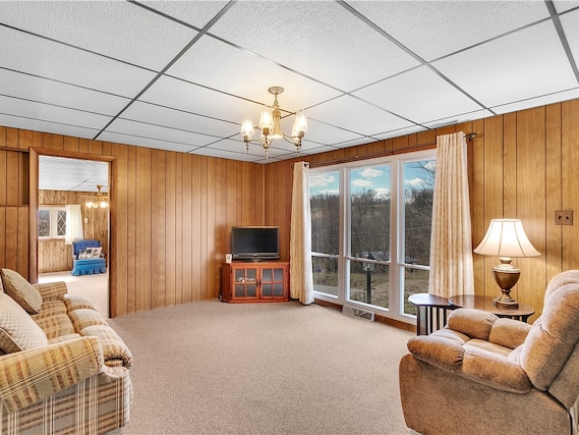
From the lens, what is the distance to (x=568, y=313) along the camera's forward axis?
154 cm

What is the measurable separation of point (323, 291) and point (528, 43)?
13.3 ft

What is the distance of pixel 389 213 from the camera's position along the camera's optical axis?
4.35 m

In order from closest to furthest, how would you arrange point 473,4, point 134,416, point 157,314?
point 473,4, point 134,416, point 157,314

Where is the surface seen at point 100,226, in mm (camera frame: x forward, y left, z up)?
(9551, 5669, -273)

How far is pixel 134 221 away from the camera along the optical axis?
4.54 metres

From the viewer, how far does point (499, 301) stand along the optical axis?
2.84 metres

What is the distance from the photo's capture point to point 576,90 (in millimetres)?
2611

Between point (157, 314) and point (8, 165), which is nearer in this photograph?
point (8, 165)

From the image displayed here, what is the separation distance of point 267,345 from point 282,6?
9.86 feet

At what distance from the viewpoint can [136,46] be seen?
190 centimetres

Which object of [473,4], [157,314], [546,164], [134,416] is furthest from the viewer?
[157,314]

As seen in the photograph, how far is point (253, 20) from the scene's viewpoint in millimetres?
1671

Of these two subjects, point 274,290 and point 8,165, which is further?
point 274,290

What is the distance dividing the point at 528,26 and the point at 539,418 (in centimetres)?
201

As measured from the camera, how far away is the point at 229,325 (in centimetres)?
404

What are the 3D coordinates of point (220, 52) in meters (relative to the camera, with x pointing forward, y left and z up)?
(1.99, 0.43, 1.02)

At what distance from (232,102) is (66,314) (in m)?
2.45

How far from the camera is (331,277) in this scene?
202 inches

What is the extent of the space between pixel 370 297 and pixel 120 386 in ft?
11.4

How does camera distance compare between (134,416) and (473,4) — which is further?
(134,416)

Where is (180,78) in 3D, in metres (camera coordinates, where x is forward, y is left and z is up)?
(2.35, 0.80, 1.01)

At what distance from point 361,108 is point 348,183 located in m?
1.90
